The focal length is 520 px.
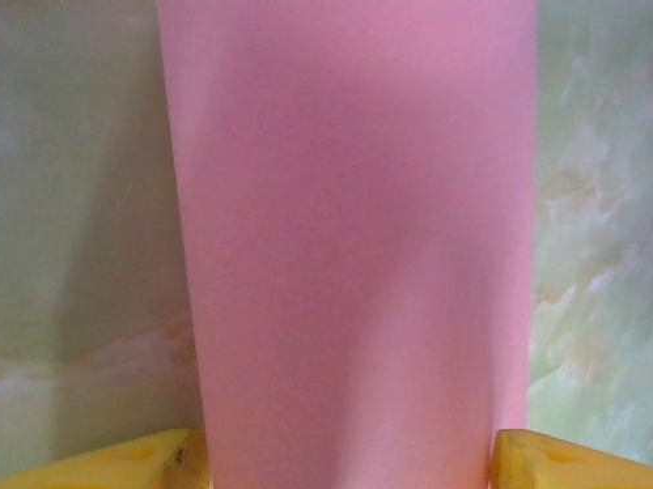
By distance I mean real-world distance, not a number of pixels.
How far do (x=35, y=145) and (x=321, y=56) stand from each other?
40 mm

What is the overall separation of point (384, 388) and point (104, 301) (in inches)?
1.76

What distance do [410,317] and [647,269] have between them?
0.552 feet

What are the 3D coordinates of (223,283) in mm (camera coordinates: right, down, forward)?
(-14, 5, 73)

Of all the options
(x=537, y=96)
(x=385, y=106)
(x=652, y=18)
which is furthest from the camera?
(x=652, y=18)

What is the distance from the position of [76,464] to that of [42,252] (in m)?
0.031

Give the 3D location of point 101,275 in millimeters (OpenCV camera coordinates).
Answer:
(-34, 5, 78)

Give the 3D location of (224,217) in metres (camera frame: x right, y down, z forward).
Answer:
(-0.014, -0.004, 0.070)

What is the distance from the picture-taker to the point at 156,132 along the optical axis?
0.259 feet

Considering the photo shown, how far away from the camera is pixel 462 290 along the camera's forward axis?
0.080 meters

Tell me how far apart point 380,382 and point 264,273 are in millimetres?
23

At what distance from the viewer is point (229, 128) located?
0.067m

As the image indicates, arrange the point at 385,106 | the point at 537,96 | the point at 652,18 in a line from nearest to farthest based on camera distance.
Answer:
the point at 385,106 → the point at 537,96 → the point at 652,18

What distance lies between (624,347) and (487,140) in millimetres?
166

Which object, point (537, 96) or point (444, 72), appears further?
point (537, 96)

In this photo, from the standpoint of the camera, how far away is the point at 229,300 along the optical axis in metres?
0.073

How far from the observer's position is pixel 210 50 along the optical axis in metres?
0.066

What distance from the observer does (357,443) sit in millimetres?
76

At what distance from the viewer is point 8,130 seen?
68 mm

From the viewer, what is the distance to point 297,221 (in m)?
0.068

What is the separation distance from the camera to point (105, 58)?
0.239ft

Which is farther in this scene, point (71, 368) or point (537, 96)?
point (537, 96)

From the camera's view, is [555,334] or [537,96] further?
[555,334]
